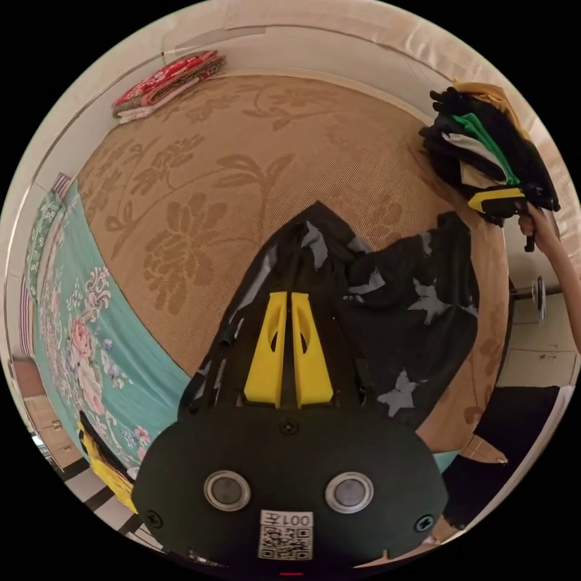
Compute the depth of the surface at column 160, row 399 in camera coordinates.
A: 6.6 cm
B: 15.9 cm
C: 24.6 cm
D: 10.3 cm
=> B
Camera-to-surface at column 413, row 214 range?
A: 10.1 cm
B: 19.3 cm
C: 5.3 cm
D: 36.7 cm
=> B
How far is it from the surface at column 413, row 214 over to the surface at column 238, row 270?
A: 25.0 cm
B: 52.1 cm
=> A
